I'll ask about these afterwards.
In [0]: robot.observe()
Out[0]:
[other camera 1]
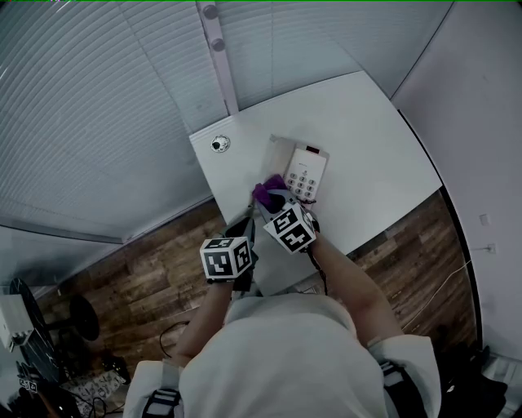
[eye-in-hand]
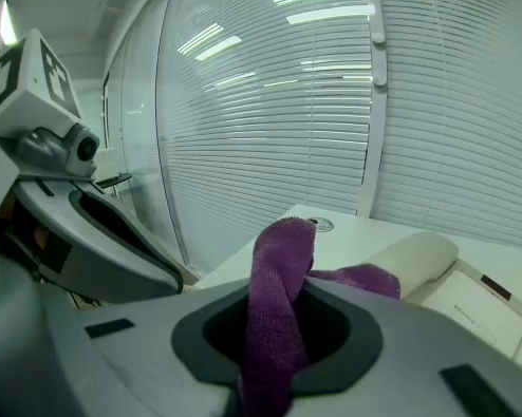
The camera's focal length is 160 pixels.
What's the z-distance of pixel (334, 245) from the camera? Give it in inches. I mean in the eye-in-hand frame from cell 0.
10.8
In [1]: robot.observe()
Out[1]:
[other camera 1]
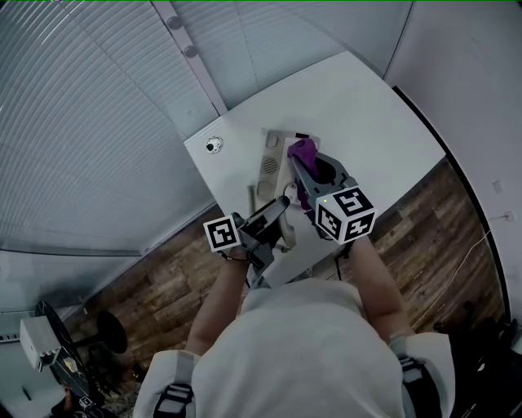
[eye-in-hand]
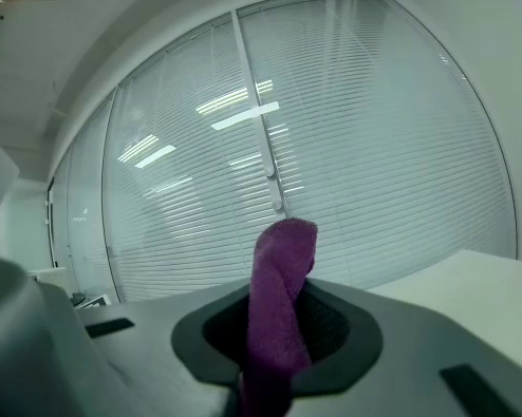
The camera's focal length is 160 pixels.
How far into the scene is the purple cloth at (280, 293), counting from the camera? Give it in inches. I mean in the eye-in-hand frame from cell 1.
2.9
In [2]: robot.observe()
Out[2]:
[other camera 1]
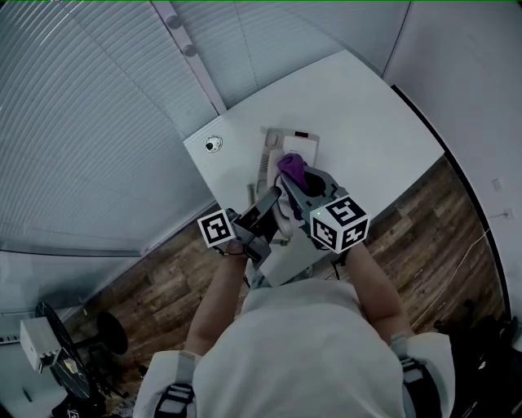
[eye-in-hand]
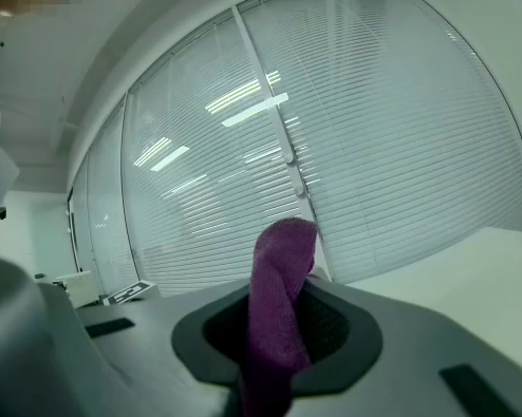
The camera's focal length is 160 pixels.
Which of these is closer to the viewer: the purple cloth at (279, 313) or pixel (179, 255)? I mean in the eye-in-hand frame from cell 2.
purple cloth at (279, 313)
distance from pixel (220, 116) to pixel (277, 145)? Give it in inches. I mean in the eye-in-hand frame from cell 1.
11.4
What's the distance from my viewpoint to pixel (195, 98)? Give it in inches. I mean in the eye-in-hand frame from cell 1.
25.4
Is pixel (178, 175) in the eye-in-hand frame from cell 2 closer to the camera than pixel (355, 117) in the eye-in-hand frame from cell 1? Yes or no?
No.
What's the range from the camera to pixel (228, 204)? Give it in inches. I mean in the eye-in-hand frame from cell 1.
22.7
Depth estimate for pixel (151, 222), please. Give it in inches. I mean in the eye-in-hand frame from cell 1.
27.3
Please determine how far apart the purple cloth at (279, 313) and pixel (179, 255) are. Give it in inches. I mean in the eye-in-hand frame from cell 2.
31.9
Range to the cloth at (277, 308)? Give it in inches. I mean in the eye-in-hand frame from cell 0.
2.7
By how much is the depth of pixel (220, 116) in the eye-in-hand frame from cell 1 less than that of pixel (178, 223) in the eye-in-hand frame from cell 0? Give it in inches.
20.3
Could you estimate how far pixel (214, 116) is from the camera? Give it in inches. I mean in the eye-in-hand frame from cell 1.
23.9
